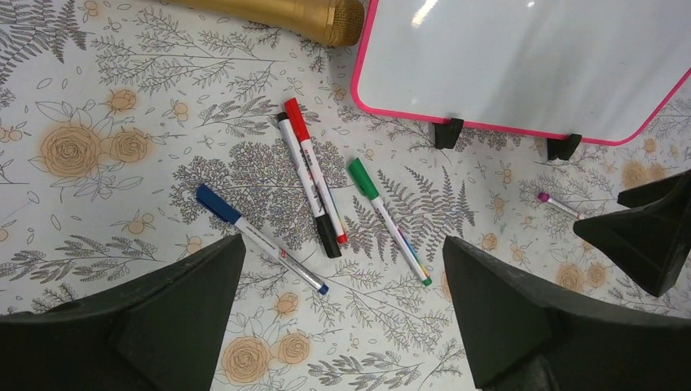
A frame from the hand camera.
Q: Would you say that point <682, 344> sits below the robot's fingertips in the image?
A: Yes.
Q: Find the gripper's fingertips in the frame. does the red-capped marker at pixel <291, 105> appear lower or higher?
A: Higher.
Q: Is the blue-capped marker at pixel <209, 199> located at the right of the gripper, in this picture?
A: No.
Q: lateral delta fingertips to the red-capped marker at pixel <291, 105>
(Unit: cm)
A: Left 4.9 cm.
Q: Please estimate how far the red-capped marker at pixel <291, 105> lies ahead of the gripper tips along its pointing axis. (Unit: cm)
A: 18.7 cm.
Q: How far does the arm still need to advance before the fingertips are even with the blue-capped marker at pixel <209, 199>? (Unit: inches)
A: 4.1 in.
